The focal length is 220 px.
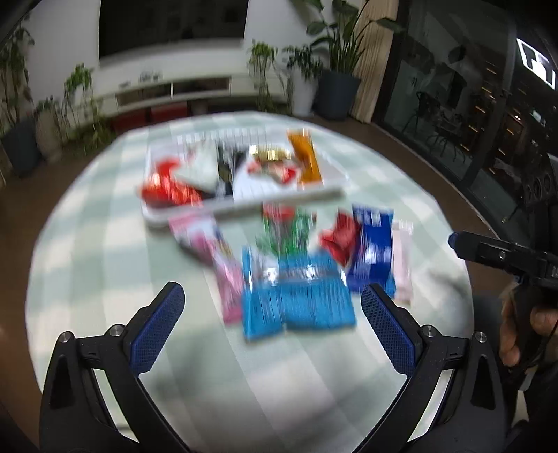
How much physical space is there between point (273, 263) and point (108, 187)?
0.941 feet

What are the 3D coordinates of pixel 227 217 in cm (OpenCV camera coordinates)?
(-5.2, -0.5, 25.2)

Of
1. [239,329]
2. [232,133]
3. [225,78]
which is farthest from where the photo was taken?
[225,78]

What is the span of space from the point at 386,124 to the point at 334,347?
2.970 metres

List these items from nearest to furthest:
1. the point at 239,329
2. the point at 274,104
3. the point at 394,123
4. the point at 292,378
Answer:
the point at 292,378, the point at 239,329, the point at 274,104, the point at 394,123

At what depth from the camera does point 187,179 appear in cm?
21.9

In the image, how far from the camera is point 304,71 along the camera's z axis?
1.659 m

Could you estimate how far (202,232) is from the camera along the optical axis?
201 millimetres

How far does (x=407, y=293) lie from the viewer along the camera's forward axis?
20.0 cm

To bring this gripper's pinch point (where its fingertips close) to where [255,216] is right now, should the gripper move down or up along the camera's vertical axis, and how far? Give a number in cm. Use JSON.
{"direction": "up", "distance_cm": 4.2}

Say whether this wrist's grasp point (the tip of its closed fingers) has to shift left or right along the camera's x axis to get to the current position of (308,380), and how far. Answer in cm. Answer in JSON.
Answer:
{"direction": "right", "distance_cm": 2.9}

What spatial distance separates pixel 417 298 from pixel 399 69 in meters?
3.002

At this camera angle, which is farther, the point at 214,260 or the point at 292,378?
the point at 214,260

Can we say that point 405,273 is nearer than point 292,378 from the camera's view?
No

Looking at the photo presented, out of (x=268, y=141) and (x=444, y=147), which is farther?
(x=444, y=147)

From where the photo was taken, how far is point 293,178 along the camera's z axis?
1.039ft

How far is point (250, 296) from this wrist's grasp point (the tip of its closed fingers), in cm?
3.8

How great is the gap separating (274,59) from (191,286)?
219.4cm

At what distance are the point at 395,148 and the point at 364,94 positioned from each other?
794mm

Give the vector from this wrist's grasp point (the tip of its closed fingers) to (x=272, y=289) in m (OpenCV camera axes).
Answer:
(0.001, 0.017, 0.029)

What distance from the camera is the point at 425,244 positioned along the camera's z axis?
261 millimetres

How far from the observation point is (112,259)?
0.605 ft

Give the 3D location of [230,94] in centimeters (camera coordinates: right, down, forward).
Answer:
(-36.3, -111.2, 160.5)

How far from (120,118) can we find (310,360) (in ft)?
6.971

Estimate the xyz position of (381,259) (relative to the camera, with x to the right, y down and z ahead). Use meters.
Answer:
(0.113, 0.039, 0.200)

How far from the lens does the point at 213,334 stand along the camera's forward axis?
15.6 centimetres

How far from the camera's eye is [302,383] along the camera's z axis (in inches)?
5.25
